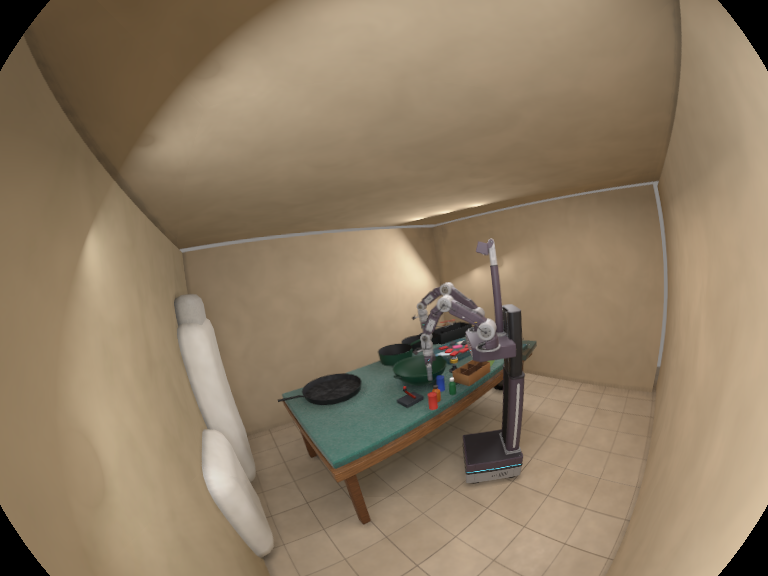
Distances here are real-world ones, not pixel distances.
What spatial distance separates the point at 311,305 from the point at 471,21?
3.017 m

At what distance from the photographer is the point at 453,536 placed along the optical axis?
112.3 centimetres

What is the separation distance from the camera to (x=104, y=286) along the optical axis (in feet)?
1.601

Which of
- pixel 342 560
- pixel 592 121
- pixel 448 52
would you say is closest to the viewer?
pixel 448 52

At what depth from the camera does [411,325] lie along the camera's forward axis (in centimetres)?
393.2

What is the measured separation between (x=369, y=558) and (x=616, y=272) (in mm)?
3277

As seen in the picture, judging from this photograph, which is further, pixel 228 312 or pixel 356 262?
pixel 356 262

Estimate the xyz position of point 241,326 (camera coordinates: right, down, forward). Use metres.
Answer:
(-1.551, 0.419, 2.591)

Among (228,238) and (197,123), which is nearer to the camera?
(197,123)

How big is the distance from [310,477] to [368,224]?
2929 millimetres

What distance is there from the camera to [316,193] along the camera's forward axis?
163.1 cm

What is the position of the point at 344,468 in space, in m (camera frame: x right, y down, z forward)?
(-0.217, 0.990, 1.215)

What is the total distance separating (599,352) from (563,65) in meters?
2.999

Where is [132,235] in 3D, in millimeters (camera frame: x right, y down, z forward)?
(-1098, -229, 775)

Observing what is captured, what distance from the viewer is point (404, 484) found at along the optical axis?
1.714 metres

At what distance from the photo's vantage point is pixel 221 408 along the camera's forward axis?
1.571 metres

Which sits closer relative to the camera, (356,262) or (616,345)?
(616,345)

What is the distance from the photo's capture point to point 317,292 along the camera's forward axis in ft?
10.207

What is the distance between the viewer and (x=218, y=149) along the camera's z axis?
0.758m

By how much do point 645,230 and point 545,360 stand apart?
2003 mm

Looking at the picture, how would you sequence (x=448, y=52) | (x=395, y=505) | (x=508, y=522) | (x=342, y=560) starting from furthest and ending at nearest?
(x=395, y=505), (x=508, y=522), (x=342, y=560), (x=448, y=52)

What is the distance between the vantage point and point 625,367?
1995mm

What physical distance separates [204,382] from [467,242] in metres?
3.549
